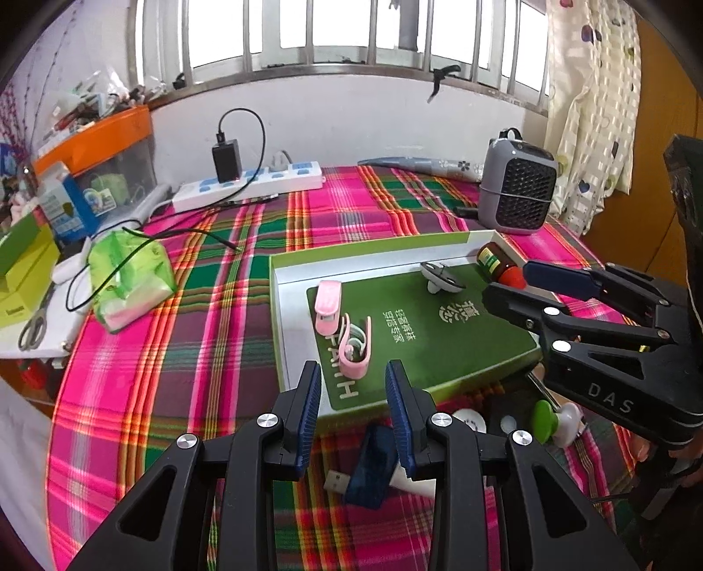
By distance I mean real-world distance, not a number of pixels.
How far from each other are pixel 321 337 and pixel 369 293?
6.2cm

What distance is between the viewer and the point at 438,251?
26.6 cm

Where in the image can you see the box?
[281,307]

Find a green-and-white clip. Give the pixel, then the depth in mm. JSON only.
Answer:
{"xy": [556, 420], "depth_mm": 129}

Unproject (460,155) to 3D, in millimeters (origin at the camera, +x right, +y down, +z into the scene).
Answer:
(300, -391, 622)

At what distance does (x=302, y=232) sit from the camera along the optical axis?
0.31 m

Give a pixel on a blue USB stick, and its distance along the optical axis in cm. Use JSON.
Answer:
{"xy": [369, 470], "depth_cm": 12.7}

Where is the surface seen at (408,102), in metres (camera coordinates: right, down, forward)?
(0.137, -0.464, 0.509)

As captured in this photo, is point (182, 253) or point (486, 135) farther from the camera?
point (486, 135)

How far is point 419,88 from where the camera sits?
19.05 inches

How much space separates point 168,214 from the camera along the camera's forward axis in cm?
36.8

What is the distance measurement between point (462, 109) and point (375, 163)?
1.070 feet

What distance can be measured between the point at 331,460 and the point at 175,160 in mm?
685

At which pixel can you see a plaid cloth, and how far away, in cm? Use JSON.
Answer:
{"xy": [211, 307], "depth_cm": 22.8}

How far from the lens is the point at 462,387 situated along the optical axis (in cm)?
15.7

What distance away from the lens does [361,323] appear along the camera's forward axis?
0.22m

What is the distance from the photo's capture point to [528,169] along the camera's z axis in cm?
25.6

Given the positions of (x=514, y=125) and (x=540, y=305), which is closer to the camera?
(x=540, y=305)

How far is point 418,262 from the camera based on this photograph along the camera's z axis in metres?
0.27

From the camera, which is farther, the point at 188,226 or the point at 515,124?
the point at 515,124

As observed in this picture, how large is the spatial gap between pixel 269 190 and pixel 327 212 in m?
0.12
